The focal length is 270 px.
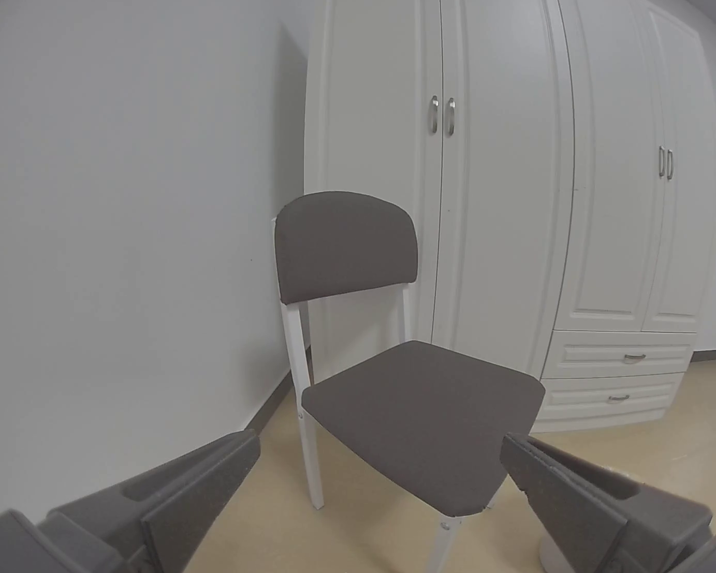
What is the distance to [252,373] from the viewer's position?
2.943ft

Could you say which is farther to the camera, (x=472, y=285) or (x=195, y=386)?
(x=472, y=285)

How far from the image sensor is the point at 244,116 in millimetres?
761

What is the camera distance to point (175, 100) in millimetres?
489

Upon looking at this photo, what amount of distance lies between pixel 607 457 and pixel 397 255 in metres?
1.06

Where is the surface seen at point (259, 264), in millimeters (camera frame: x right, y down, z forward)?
(-356, -81, 949)

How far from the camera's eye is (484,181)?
2.213 feet

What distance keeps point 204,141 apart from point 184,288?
38.6cm

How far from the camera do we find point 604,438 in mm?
703

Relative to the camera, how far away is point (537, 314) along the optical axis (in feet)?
2.37

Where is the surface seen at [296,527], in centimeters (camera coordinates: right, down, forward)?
(-17.6, 63.2, 54.2)

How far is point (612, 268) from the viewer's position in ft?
2.10

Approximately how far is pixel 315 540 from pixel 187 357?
568mm

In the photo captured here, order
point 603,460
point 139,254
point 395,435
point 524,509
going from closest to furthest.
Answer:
point 395,435 → point 139,254 → point 524,509 → point 603,460

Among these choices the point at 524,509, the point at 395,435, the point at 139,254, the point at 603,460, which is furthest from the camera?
the point at 603,460

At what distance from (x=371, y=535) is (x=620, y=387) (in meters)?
1.04

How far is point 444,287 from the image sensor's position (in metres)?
0.77

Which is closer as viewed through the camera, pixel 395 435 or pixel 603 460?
pixel 395 435

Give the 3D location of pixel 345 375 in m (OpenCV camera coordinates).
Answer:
(-0.029, 0.185, 0.541)

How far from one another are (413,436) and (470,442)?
8.7cm

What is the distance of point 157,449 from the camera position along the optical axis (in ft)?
1.52

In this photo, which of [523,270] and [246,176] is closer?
[523,270]

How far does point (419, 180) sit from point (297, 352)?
54.7 cm
